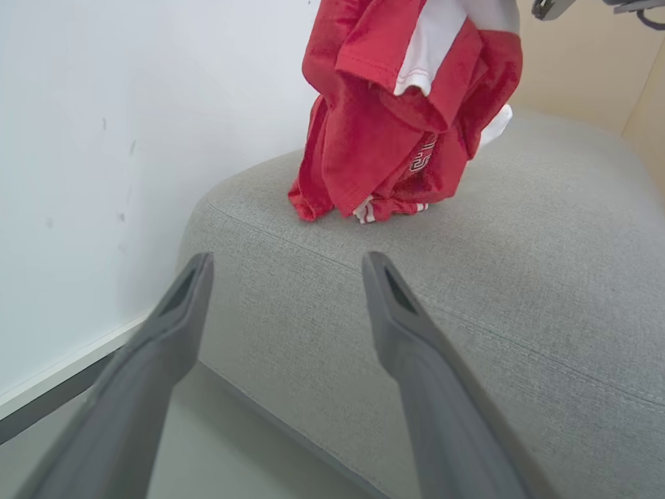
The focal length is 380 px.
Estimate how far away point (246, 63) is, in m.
0.619
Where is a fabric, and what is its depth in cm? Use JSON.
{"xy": [413, 51], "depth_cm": 27.2}
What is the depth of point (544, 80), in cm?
110.2
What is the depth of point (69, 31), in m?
0.393
